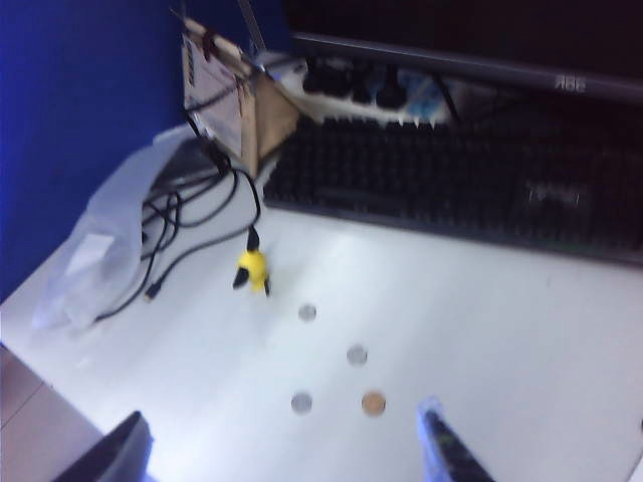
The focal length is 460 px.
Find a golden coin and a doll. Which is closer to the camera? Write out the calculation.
Golden coin: pixel (375, 404), depth ≈ 39.5 cm
Doll: pixel (252, 269), depth ≈ 46.2 cm
Compare the depths: 39.5 < 46.2
Answer: golden coin
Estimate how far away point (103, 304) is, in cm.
51.6
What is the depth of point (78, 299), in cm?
50.8
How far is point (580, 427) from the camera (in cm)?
34.9
